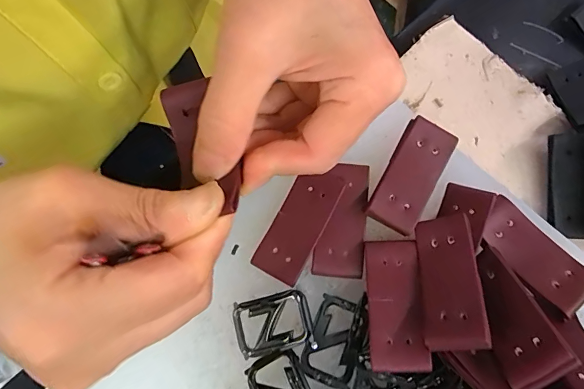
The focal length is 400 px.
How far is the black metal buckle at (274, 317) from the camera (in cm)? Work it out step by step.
Edge pixels: (235, 334), (310, 313)
True size ≈ 4.0 cm
Size in the image = √((310 - 235)² + (334 - 313)²) = 78 px
Depth = focal length × true size / size in the image = 400 × 4.0 / 78 = 20.5 cm
